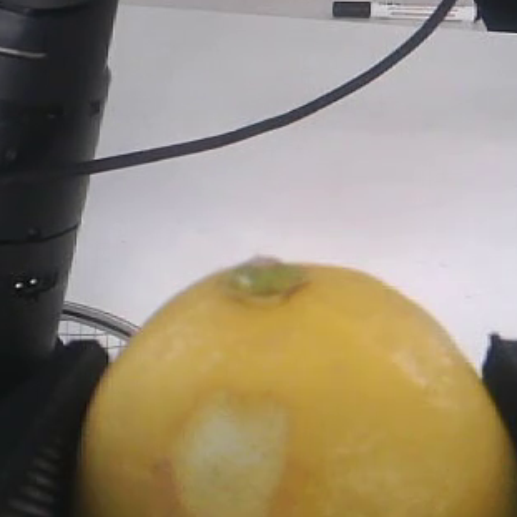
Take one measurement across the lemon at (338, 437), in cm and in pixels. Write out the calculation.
Physical span ≈ 4.8 cm
Endpoints: (85, 437), (506, 437)
Span in the image = 506 - 85 = 421 px
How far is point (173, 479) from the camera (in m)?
0.081
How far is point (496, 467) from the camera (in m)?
0.089
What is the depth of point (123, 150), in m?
0.552
